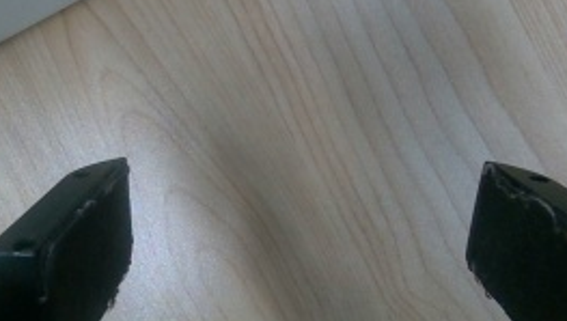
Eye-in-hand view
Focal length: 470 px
Let me know the depth of the point at (259, 3). Report lengths in mm.
about 157 millimeters
What's the length of the vector from the point at (259, 3) to the point at (3, 184)? Report lengths in mm.
about 105 millimeters
So is the point at (302, 82) further from the camera than 300 millimeters, would you say? Write 1 for yes and 0 for no.
0
